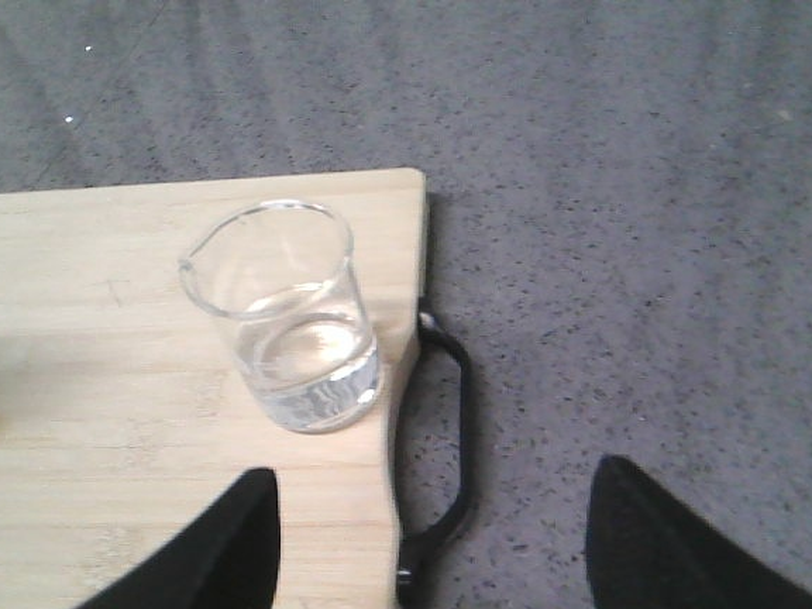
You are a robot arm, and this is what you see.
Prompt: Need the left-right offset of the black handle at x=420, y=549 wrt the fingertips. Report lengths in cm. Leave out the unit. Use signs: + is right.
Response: -0.5

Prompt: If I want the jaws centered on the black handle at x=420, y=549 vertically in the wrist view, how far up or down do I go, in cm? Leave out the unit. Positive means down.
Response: 5.8

